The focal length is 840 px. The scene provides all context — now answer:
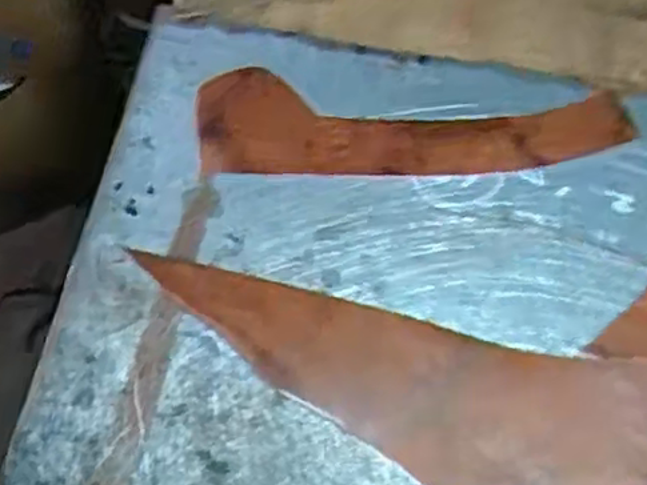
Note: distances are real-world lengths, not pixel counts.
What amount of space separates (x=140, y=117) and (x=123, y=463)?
18.6 centimetres

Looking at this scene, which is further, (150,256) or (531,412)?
(150,256)

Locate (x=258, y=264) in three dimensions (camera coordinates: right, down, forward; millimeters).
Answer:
(-33, 11, 423)

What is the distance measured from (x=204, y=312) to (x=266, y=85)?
135 millimetres

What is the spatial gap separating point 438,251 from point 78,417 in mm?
191

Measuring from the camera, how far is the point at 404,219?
0.432 meters

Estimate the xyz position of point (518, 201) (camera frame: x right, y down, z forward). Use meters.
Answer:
(0.101, -0.021, 0.433)

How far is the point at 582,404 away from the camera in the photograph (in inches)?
15.01

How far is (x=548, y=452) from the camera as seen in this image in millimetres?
377

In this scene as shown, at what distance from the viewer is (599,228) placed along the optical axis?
1.393 feet

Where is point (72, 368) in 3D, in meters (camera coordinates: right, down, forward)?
(-0.120, 0.060, 0.402)

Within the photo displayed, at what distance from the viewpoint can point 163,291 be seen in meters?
0.414

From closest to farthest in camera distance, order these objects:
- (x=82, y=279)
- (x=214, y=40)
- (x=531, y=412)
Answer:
(x=531, y=412) → (x=82, y=279) → (x=214, y=40)

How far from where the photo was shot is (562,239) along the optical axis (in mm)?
423

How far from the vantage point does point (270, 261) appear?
0.423 metres

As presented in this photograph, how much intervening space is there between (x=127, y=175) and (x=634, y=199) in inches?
10.42

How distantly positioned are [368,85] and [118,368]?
198mm

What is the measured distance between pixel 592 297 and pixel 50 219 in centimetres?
123.1

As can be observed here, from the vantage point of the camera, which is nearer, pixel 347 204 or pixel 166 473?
pixel 166 473

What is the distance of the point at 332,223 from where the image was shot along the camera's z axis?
0.432 m

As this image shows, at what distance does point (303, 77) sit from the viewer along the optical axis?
1.525 ft

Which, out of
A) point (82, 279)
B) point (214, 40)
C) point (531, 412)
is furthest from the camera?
point (214, 40)

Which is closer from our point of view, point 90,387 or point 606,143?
point 90,387
